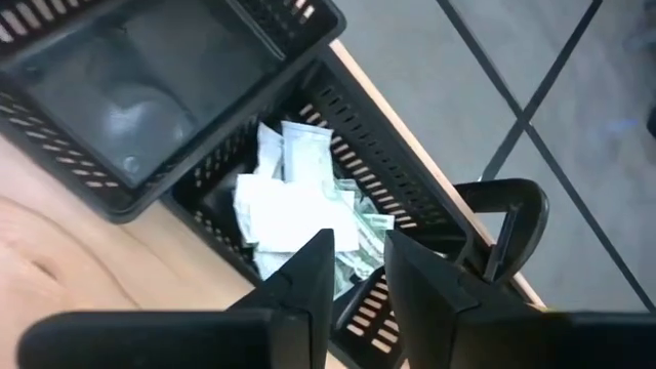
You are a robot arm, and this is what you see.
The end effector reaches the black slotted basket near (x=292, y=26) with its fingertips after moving 1.3 in to the left, 3.0 in up and 5.2 in forward.
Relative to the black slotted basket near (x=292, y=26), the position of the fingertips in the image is lower.
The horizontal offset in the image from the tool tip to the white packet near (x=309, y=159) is 0.9 in to the left.
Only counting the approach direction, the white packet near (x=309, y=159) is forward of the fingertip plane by 4.2 in.
